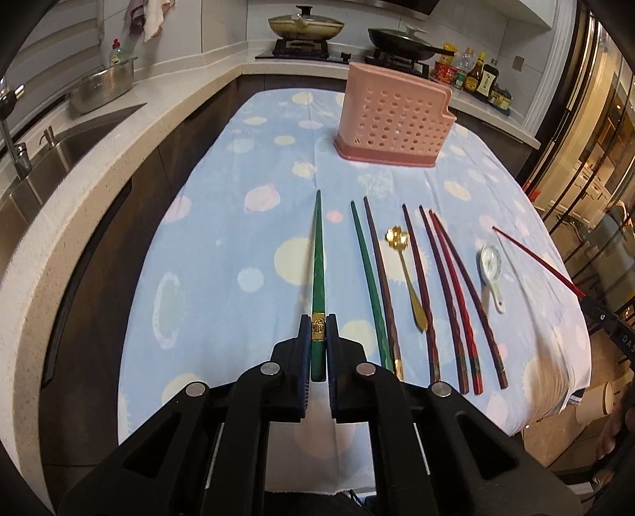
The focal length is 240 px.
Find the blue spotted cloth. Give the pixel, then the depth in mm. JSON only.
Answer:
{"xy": [222, 238], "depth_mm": 240}

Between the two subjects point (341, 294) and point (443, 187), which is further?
point (443, 187)

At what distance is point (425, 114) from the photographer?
294 mm

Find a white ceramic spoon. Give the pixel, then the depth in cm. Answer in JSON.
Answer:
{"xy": [492, 270], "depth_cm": 25.8}

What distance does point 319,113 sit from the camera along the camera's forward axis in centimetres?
45.5

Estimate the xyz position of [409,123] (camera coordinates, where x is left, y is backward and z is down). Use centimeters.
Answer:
(-13.6, -30.6, -19.9)

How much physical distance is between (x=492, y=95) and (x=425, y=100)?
3.723ft

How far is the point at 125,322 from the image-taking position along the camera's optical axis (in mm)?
282

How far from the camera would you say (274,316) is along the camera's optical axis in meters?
0.199

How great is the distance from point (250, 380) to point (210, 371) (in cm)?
12.8

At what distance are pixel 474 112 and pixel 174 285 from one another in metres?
1.060

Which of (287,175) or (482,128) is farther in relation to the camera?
(482,128)

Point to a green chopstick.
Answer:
[318,254]

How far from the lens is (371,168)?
1.136ft

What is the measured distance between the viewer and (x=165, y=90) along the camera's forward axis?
40.8 cm

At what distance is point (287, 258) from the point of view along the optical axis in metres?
0.235

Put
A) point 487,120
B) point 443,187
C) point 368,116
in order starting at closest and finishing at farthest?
point 368,116
point 443,187
point 487,120

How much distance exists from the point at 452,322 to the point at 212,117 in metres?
0.657

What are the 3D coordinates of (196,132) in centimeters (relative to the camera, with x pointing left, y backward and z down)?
(27.7, -45.3, -28.4)

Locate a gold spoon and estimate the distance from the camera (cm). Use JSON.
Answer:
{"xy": [409, 278], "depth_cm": 23.9}

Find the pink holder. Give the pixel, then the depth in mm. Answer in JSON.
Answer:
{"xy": [391, 123], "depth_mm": 306}

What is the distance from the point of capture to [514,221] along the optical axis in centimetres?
34.1
